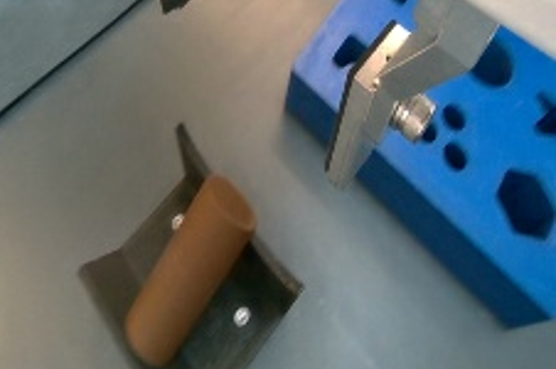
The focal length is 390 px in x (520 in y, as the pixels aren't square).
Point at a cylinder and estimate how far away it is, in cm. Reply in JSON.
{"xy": [220, 222], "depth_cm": 23.1}
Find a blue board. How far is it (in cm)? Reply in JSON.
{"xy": [478, 190], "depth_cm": 28.6}
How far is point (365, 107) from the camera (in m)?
0.110
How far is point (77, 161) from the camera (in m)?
0.346
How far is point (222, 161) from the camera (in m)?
0.347
